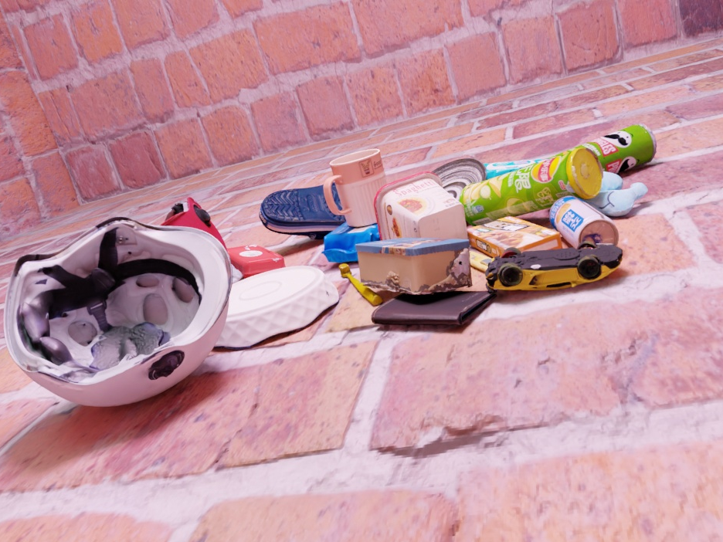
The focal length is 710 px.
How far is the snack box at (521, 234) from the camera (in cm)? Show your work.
Edges: (470, 244), (559, 232)
Actual size across the line of sight ≈ 12.4 cm
Apparent size = sqrt((559 - 470)^2 + (244 - 232)^2) = 90 px
Depth = focal length * actual size / apparent size = 710 * 12.4 / 90 = 97.8 cm
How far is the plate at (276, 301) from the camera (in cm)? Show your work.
Edges: (215, 344), (338, 300)
Actual size across the line of sight ≈ 18.3 cm
Apparent size = sqrt((338 - 215)^2 + (344 - 300)^2) = 131 px
Depth = focal length * actual size / apparent size = 710 * 18.3 / 131 = 99.2 cm
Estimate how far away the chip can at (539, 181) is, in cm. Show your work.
Edges: (465, 214), (601, 167)
Actual size across the line of sight ≈ 21.3 cm
Apparent size = sqrt((601 - 465)^2 + (214 - 167)^2) = 144 px
Depth = focal length * actual size / apparent size = 710 * 21.3 / 144 = 105.0 cm
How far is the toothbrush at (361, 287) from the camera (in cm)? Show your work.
Edges: (339, 264), (379, 305)
Actual size across the line of sight ≈ 8.1 cm
Apparent size = sqrt((379 - 339)^2 + (305 - 264)^2) = 57 px
Depth = focal length * actual size / apparent size = 710 * 8.1 / 57 = 100.9 cm
